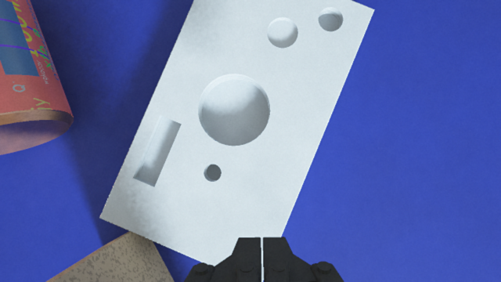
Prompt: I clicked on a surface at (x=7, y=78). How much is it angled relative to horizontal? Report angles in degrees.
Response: 51 degrees

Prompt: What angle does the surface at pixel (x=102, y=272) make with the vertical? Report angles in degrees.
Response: 0 degrees

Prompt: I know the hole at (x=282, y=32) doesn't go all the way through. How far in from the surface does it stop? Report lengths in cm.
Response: 0.4 centimetres

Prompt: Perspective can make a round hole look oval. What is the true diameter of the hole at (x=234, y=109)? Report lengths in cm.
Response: 4.8 centimetres

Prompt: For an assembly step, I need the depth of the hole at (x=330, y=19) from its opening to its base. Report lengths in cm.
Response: 1.0 centimetres

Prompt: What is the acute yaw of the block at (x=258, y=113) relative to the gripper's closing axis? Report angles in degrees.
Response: 66 degrees

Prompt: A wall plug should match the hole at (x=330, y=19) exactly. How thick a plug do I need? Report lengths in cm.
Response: 1.7 centimetres

